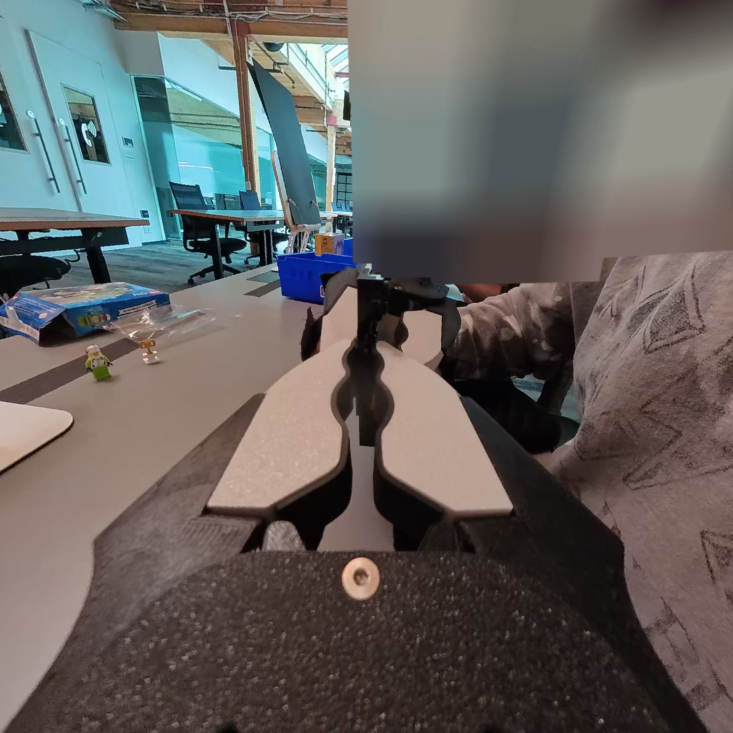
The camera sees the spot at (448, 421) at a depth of 3 in.
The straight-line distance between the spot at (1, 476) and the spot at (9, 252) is 70 in.
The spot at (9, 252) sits 53 in from the camera.
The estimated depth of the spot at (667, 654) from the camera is 6 in.
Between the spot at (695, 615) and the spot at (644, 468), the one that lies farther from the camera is the spot at (644, 468).
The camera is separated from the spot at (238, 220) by 113 in.
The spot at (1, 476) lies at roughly 10 in from the camera.
